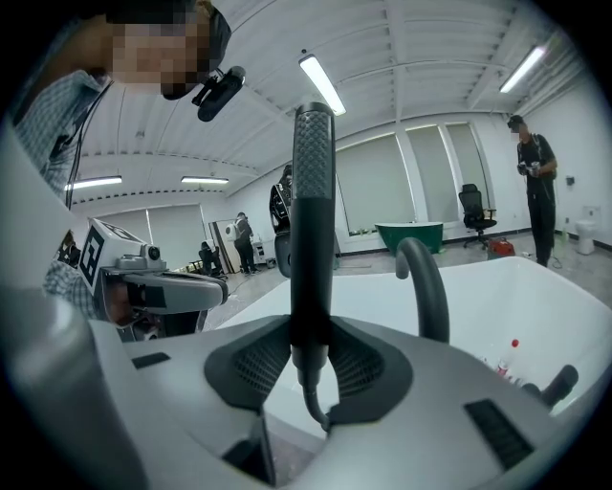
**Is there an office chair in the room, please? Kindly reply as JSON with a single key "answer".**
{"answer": "yes"}

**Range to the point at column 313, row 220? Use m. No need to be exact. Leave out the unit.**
0.1

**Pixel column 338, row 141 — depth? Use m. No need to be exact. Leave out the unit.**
3.0

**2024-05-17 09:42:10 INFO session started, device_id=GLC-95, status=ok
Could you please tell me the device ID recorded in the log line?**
GLC-95

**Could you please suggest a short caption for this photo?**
Fisheye view beside a white bathtub

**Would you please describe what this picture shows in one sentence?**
A fisheye camera view shows a gripper device and a white tub in a bright room, with several people, a green tub and a black chair in the background.

